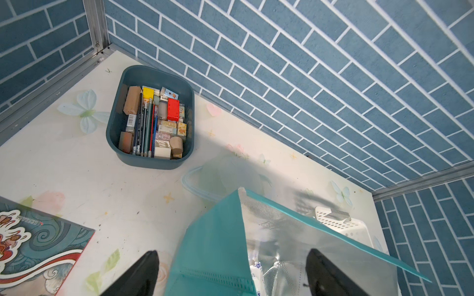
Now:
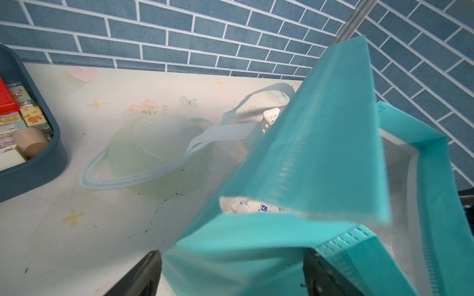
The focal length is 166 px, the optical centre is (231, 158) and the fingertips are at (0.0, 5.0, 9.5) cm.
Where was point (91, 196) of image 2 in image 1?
[182, 191]
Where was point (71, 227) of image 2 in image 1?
[165, 203]
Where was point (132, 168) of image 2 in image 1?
[209, 187]
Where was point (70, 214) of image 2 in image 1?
[168, 195]
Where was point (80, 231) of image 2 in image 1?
[168, 208]
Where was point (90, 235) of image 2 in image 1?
[170, 215]
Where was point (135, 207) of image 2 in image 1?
[199, 214]
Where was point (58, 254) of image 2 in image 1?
[153, 215]
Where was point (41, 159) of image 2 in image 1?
[178, 161]
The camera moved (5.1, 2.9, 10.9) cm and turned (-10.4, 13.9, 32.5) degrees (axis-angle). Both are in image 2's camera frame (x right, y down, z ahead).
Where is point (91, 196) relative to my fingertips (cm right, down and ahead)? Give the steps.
In image 1: (182, 191)
Lens distortion: small
Corrected for the turn = (182, 191) rotated by (10.4, -13.9, -32.5) degrees = (158, 197)
Parallax in x = 158 − 91 = 67 px
Pixels from centre = 158 − 231 = -73 px
Depth = (focal length × move right − pixels from centre × move ahead) / parallax = (166 × 5.1 − (-73) × 10.9) / 67 = (846.6 − (-795.7)) / 67 = 1642.3 / 67 = 24.5 cm
Right of the camera ≈ -20.7 cm
Down from the camera ≈ 5.2 cm
Offset = (right, down, depth) − fingertips = (-20.7, 5.2, 24.5) − (0.0, 5.0, 9.5) = (-20.7, 0.2, 15.0) cm
Would the fingertips close on that exact spot? no
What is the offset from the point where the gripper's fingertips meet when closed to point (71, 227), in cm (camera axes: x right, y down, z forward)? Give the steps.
In image 1: (165, 203)
Lens distortion: small
Corrected for the turn = (165, 203) rotated by (10.4, -13.9, -32.5) degrees = (150, 218)
Parallax in x = 150 − 71 = 79 px
Pixels from centre = 150 − 231 = -81 px
Depth = (focal length × move right − pixels from centre × move ahead) / parallax = (166 × 5.1 − (-81) × 10.9) / 79 = (846.6 − (-882.9)) / 79 = 1729.5 / 79 = 21.9 cm
Right of the camera ≈ -21.2 cm
Down from the camera ≈ 8.5 cm
Offset = (right, down, depth) − fingertips = (-21.2, 8.5, 21.9) − (0.0, 5.0, 9.5) = (-21.2, 3.5, 12.4) cm
Would the fingertips close on that exact spot? no
